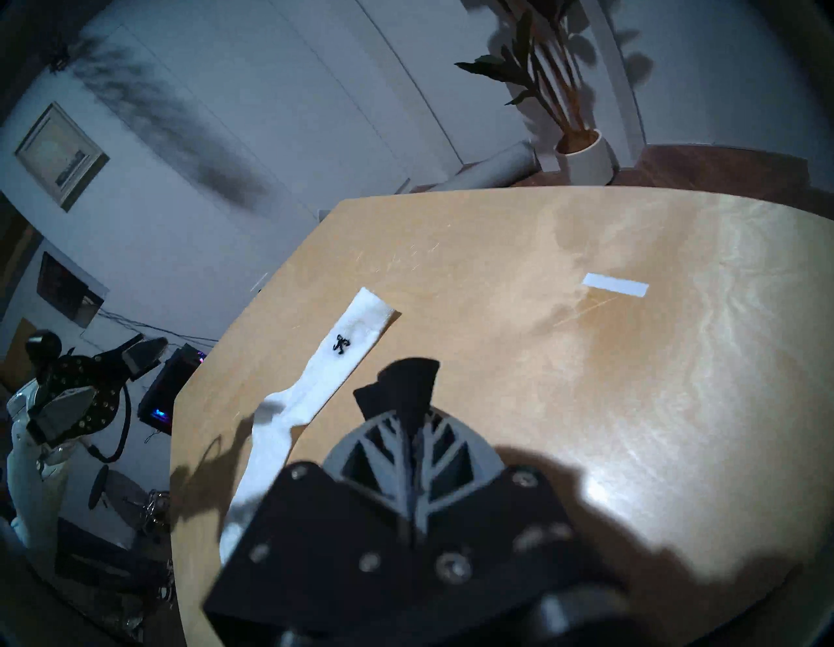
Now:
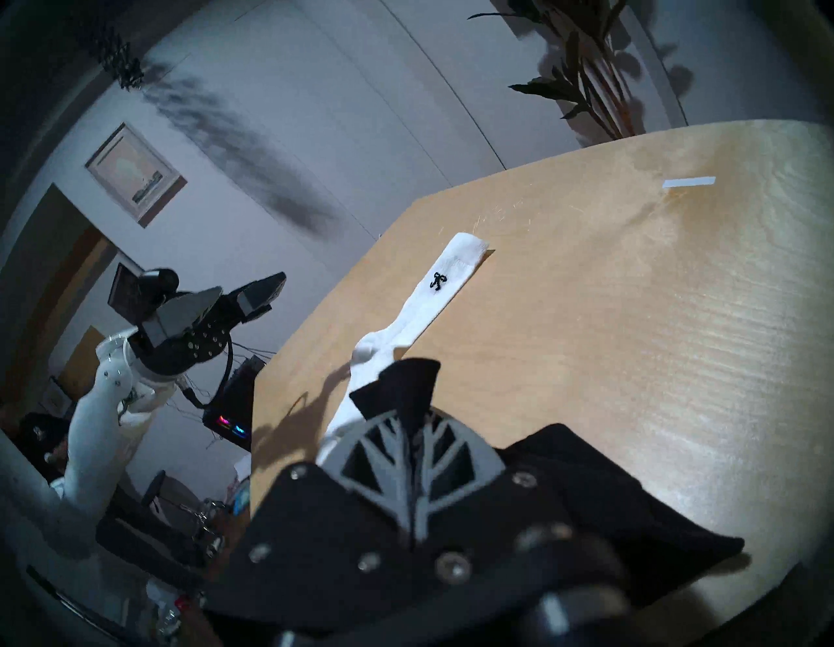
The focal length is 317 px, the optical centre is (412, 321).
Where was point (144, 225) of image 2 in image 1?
[66, 208]
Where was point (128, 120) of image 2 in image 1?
[56, 99]
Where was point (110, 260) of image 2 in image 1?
[36, 247]
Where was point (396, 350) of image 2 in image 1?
[293, 428]
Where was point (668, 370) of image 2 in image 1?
hidden
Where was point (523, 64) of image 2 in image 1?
[471, 39]
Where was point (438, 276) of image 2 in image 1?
[341, 339]
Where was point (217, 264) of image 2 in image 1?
[141, 246]
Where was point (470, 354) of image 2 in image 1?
hidden
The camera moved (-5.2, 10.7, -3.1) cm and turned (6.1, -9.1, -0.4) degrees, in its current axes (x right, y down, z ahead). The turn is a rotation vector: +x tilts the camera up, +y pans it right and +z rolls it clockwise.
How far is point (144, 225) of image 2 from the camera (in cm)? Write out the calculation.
Match in image 1: (66, 208)
Lens distortion: too large to triangulate
Estimated depth: about 169.6 cm
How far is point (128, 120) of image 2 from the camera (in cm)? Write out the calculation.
Match in image 1: (56, 99)
Lens distortion: too large to triangulate
Estimated depth: about 151.0 cm
